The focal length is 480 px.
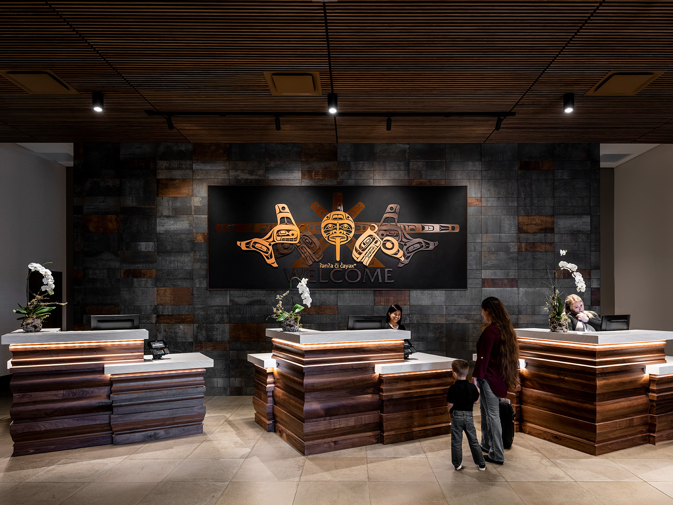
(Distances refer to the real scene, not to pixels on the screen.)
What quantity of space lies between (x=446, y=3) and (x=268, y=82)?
7.57 ft

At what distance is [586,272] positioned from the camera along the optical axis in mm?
7810

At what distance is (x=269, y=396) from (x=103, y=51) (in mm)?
4185

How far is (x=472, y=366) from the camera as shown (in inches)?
303

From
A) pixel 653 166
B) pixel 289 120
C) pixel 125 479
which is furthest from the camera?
pixel 653 166

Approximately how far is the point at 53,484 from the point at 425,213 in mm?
6017

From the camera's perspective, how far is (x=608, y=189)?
10.7 meters

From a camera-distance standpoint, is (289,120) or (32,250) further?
(32,250)

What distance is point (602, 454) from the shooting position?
490 centimetres

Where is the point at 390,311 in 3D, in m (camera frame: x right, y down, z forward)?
(0.73, 0.80, 6.48)

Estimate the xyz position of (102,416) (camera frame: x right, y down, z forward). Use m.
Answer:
(-2.64, 1.86, 5.47)

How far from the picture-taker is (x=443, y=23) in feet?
13.9

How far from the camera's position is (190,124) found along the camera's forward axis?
23.0 ft

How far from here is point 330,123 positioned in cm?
695

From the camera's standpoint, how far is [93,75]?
5.35 m

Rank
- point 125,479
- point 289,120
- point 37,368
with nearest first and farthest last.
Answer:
point 125,479, point 37,368, point 289,120

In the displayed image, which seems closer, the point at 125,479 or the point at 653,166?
the point at 125,479

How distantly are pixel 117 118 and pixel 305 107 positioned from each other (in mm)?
2695

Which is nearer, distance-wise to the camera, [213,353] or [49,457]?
[49,457]

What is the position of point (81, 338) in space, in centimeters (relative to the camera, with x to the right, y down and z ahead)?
(-287, 97, 545)

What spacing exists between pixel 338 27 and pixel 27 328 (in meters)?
4.70

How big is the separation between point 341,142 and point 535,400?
478 centimetres

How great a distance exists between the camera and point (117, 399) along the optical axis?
17.9 ft
